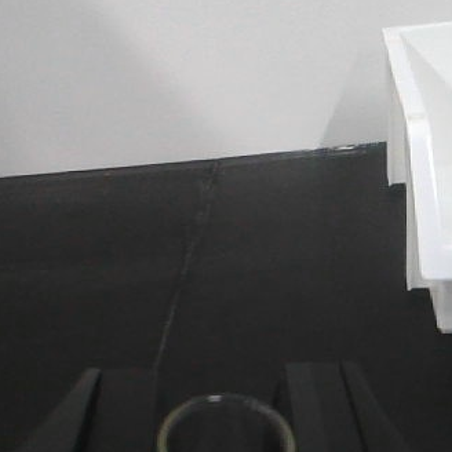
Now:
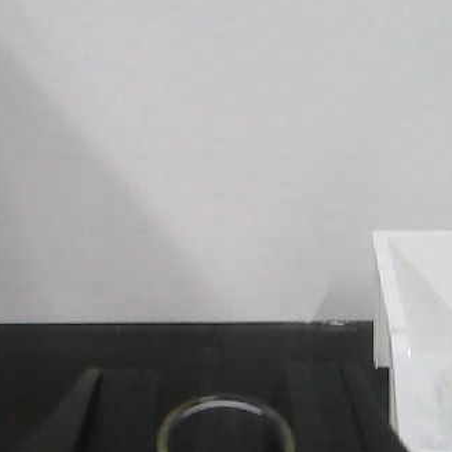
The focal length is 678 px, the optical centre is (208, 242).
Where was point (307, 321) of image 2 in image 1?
[313, 149]
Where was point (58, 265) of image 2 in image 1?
[33, 108]
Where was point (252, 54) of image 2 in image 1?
out of view
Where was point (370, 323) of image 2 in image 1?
[382, 143]
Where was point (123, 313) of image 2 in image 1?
[110, 157]
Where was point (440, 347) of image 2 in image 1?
out of view
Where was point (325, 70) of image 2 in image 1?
out of view
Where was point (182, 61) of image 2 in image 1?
out of view
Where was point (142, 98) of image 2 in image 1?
out of view
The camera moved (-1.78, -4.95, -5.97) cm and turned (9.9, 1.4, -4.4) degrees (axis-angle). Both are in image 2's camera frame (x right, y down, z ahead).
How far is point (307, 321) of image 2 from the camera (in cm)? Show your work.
Match in image 1: (313, 149)
Lens distortion: small
Without the rotation = (313, 149) rotated by (-9.9, -1.4, 4.4) degrees = (298, 274)
Shift in y = 274 - 321 = -47 px
Pixels from centre = 274 - 242 = 32 px
Depth = (focal length * move down - pixels from centre * move ahead) / shift = (678 * (-4.95) - 32 * (-5.97)) / (-47) = (-3356.1 - (-191.04)) / (-47) = -3165.06 / (-47) = 67.3 cm
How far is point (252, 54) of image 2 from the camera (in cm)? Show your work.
Match in image 1: out of view, so can't triangulate
Depth: about 59.2 cm
